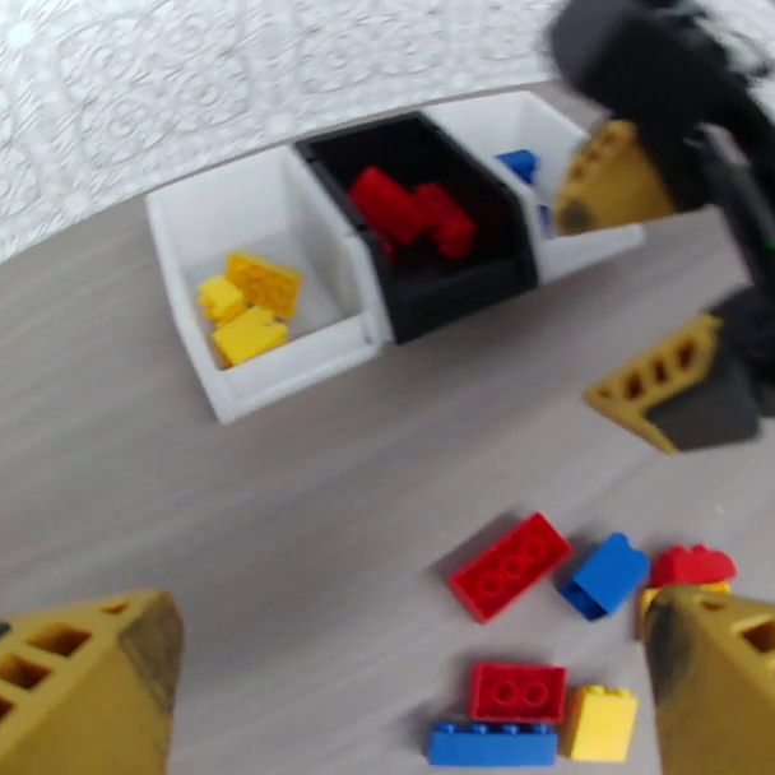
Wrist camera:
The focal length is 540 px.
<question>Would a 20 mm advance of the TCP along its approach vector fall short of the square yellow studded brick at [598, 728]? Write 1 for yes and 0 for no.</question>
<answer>1</answer>
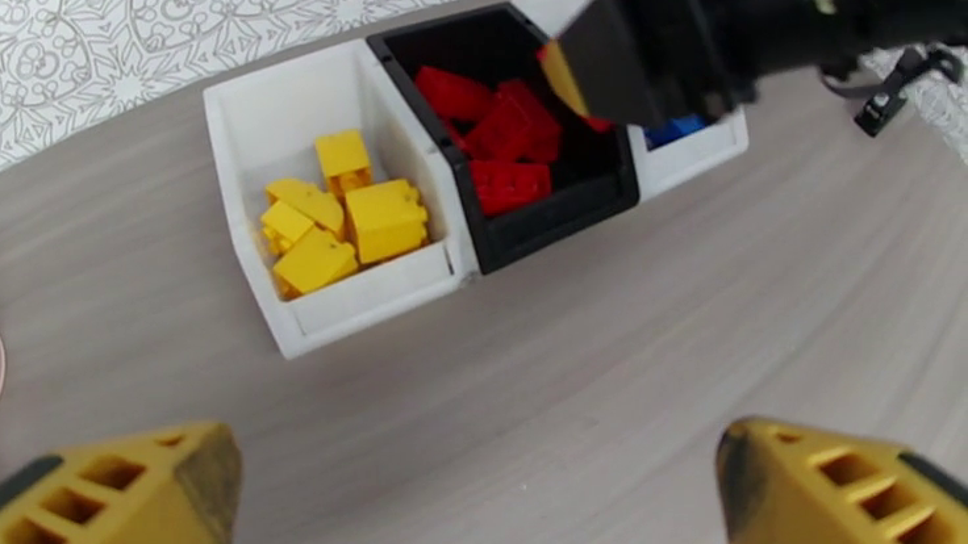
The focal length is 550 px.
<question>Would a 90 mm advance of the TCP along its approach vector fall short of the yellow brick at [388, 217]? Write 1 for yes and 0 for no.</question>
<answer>1</answer>
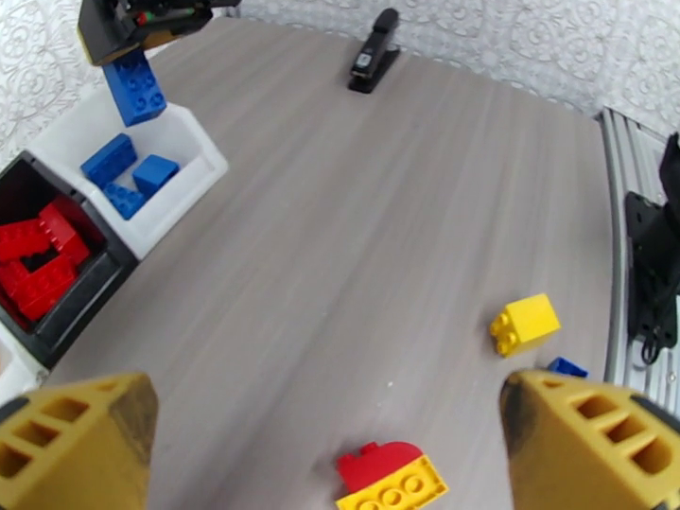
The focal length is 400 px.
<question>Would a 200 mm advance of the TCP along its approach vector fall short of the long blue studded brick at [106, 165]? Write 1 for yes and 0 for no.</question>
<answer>1</answer>
